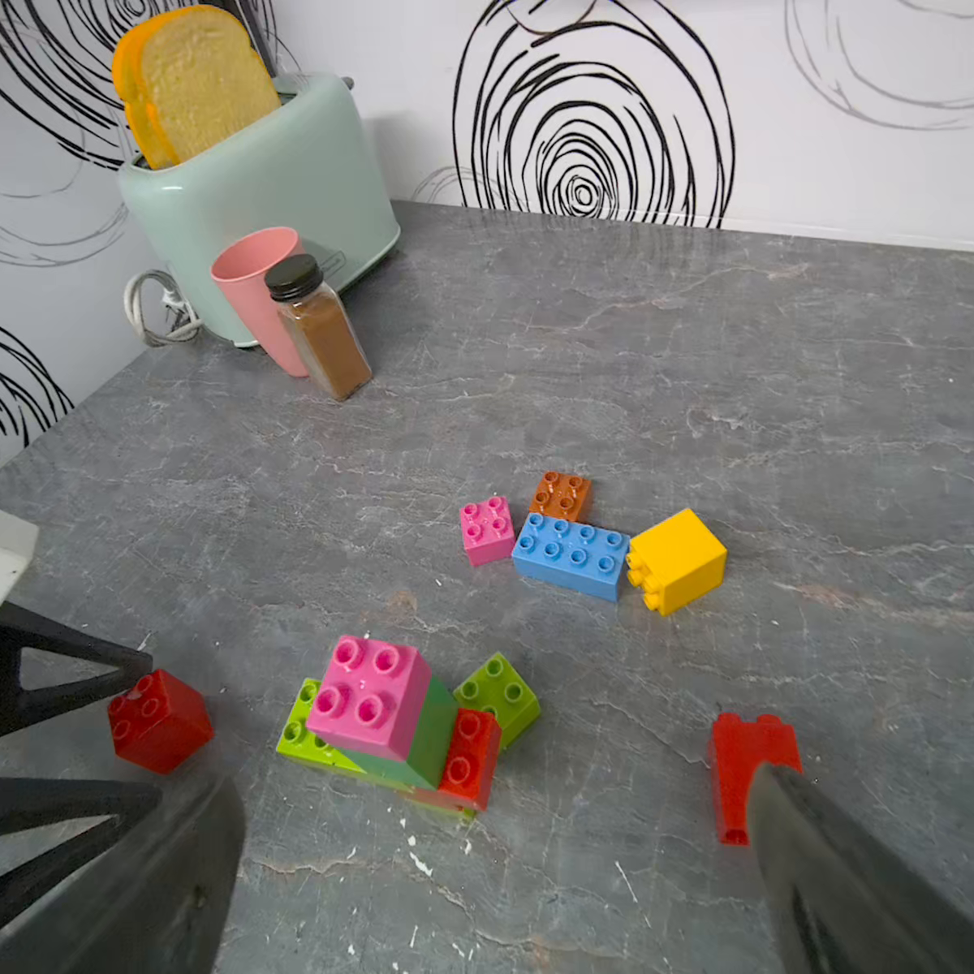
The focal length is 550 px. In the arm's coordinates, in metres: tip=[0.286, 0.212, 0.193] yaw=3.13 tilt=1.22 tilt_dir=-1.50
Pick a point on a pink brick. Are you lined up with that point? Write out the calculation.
Pink brick: at (372, 695)
Spot straight below the gripper: (593, 927)
Offset right in the picture ≈ -0.057 m
Offset up in the picture ≈ 0.046 m
Picture right, in the arm's axes = (cos(yaw), sin(yaw)) = (cos(3.13), sin(3.13)) = (-1.000, 0.012)
Picture up, in the arm's axes = (-sin(yaw), cos(yaw)) = (-0.012, -1.000)
Move = offset right · picture right + offset up · picture up = -0.057 · (-1.000, 0.012) + 0.046 · (-0.012, -1.000) = (0.056, -0.047) m
Goal = tip + move = (0.286, 0.212) + (0.056, -0.047) = (0.342, 0.165) m
Length of the move = √(0.056² + (-0.047)²) = 0.073 m
Lined up (within 0.02 m)? 0.073 ≥ 0.02, so no
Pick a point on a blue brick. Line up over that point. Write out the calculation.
Blue brick: at (566, 553)
Spot straight below the gripper: (593, 927)
Offset right in the picture ≈ 0.005 m (as if seen from straight overhead; perspective puts the point's pixel left of the landing spot)
Offset up in the picture ≈ 0.159 m
Picture right, in the arm's axes = (cos(yaw), sin(yaw)) = (cos(3.13), sin(3.13)) = (-1.000, 0.012)
Picture up, in the arm's axes = (-sin(yaw), cos(yaw)) = (-0.012, -1.000)
Move = offset right · picture right + offset up · picture up = 0.005 · (-1.000, 0.012) + 0.159 · (-0.012, -1.000) = (-0.007, -0.159) m
Goal = tip + move = (0.286, 0.212) + (-0.007, -0.159) = (0.279, 0.053) m
Length of the move = √((-0.007)² + (-0.159)²) = 0.159 m
Lined up before the move (within 0.02 m)? 0.159 ≥ 0.02, so no
